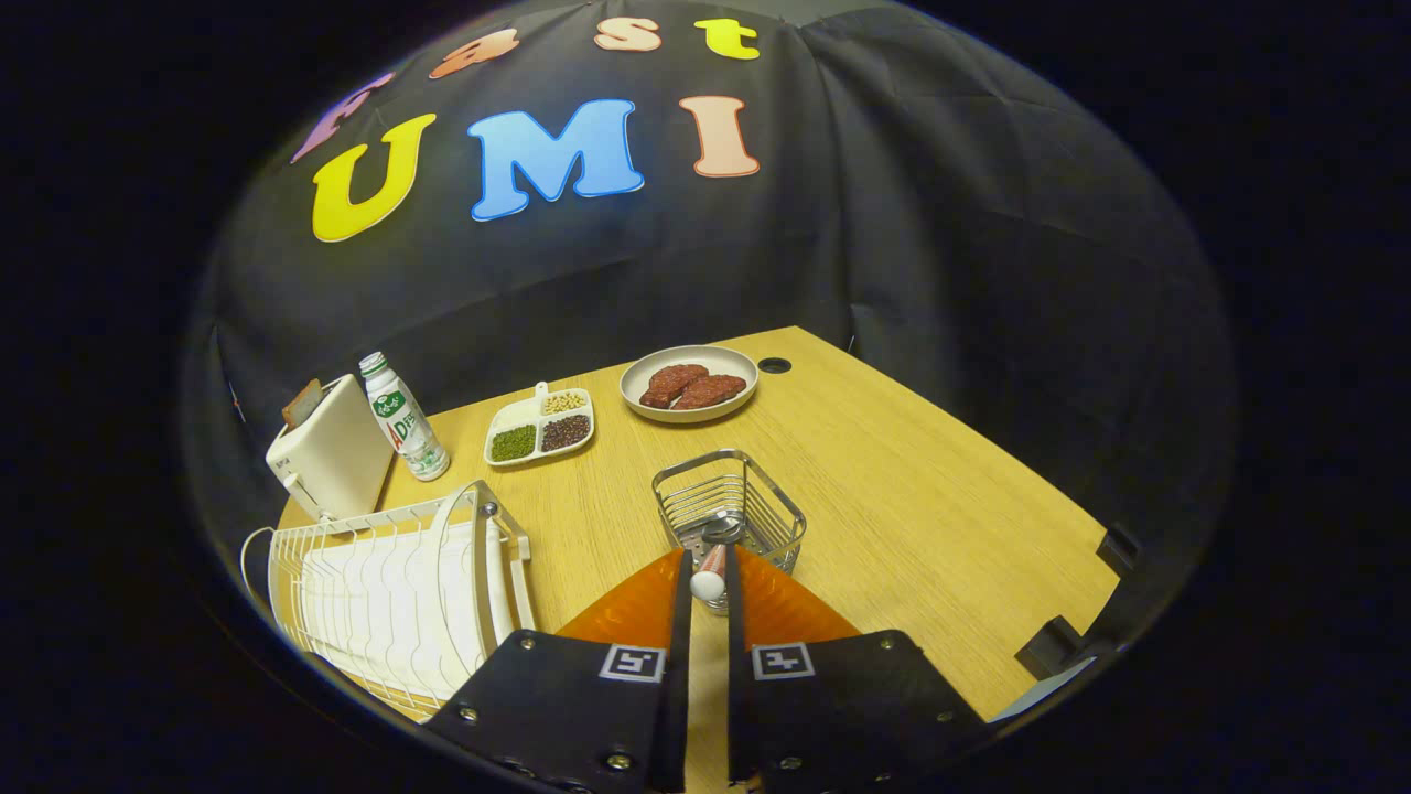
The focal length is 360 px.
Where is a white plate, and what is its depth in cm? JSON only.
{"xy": [728, 362], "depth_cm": 52.5}
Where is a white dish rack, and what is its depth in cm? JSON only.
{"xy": [448, 575], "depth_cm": 23.2}
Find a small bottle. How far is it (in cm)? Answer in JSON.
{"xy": [433, 461], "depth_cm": 35.7}
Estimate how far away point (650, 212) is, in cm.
64.4
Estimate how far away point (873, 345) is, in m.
0.853
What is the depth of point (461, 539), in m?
0.270
